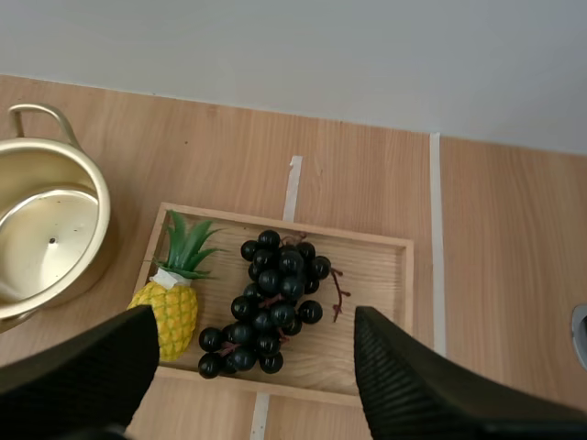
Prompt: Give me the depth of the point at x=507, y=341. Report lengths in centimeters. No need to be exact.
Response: Approx. 35 cm

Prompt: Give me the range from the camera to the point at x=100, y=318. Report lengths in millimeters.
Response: Approx. 343 mm

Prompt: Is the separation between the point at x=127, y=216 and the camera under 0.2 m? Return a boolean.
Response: False

